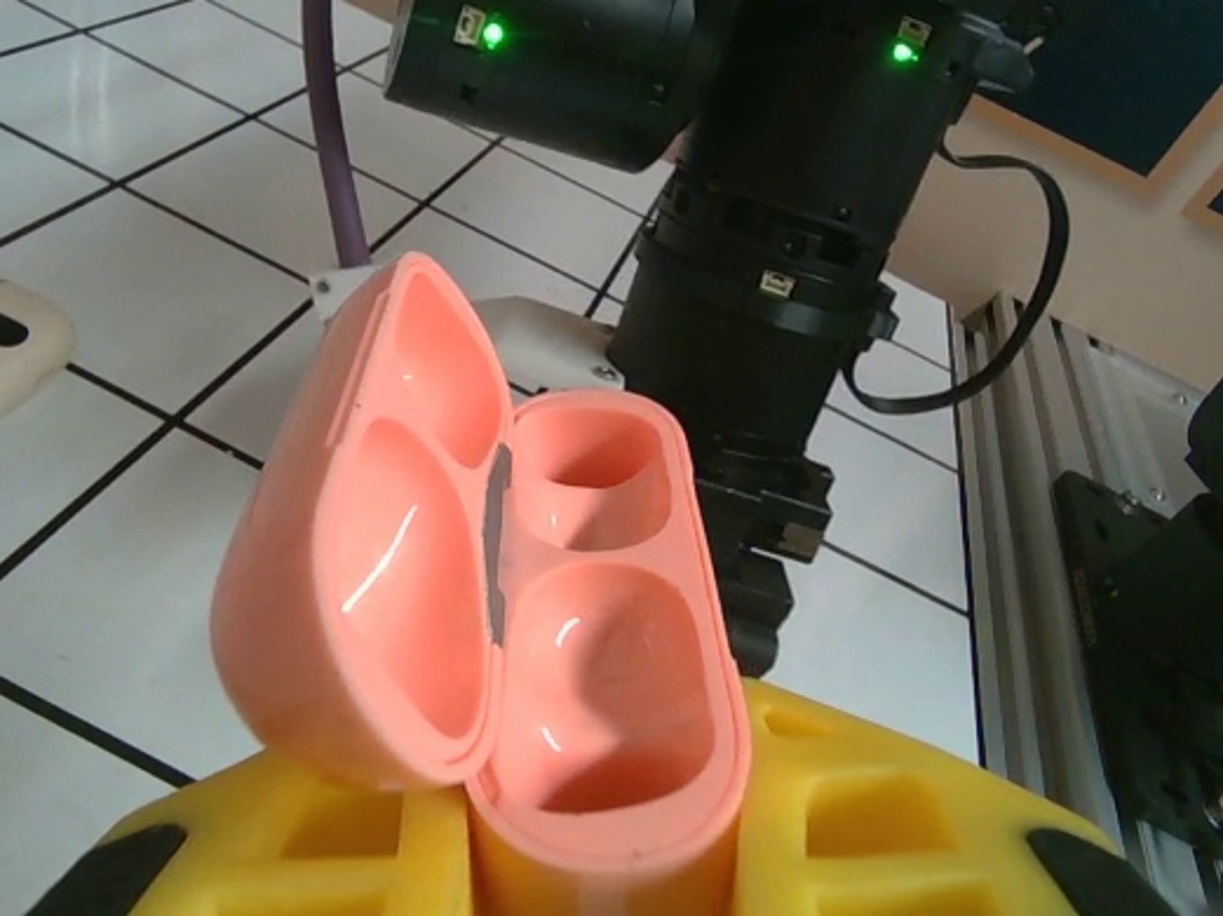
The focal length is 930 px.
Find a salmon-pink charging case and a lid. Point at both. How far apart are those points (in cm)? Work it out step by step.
Salmon-pink charging case: pixel (470, 597), depth ≈ 7.3 cm
Lid: pixel (360, 607), depth ≈ 6.4 cm
Offset in the image plane ≈ 0.7 cm
Depth offset = 7.3 − 6.4 = 0.9 cm
Total distance = √(offset in the image plane² + depth offset²) = √(0.7² + 0.9²) = 1.1 cm
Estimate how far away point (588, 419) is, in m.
0.090
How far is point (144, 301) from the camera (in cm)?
34.4
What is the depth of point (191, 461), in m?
0.297
